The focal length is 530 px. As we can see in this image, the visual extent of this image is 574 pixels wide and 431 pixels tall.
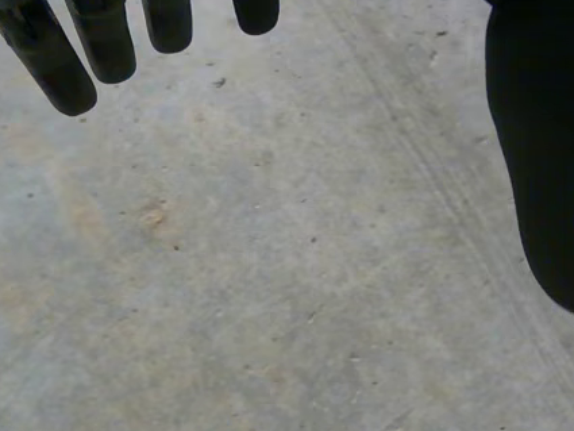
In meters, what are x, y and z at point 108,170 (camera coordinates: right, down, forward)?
(-0.163, -0.041, 0.481)

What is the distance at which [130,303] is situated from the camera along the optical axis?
1.522 feet

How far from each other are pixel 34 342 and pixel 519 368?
1.421 ft

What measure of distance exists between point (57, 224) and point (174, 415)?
0.199 meters

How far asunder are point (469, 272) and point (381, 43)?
23.1cm

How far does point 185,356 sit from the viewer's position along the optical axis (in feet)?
1.508

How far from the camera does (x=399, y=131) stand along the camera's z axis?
1.657ft

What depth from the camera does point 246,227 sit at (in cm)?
48.1

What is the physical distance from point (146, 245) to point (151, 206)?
36 mm

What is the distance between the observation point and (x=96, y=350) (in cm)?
45.6

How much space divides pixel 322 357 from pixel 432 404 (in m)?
0.107

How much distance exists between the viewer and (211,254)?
47.5 cm

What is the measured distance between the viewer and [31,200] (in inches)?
18.60

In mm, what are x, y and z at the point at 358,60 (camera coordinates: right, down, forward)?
(68, -148, 513)

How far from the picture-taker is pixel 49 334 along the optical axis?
455mm

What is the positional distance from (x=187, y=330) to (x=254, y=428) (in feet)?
0.341

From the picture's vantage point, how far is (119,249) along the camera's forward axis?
18.53 inches

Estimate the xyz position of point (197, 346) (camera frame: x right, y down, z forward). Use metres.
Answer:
(-0.079, 0.116, 0.461)
